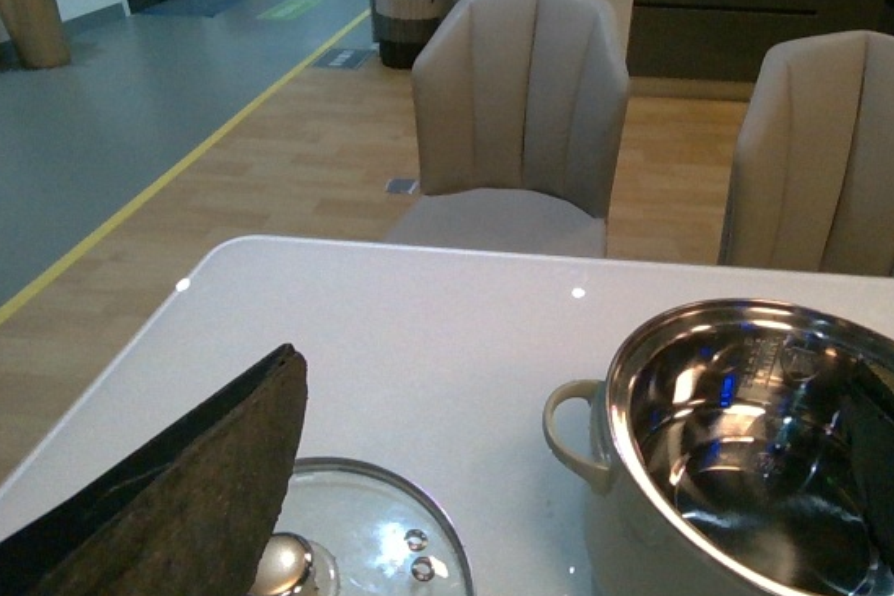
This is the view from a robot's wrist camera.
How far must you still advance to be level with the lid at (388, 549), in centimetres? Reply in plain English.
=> The lid at (388, 549) is 20.5cm ahead.
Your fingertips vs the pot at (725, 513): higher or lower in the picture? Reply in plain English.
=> In the picture, the fingertips appear higher than the pot at (725, 513).
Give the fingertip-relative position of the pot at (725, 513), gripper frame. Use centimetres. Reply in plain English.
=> That's 13.7cm to the right, 31.4cm down and 21.0cm forward.
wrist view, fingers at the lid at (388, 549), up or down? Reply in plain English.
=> Head down to aim at the lid at (388, 549).
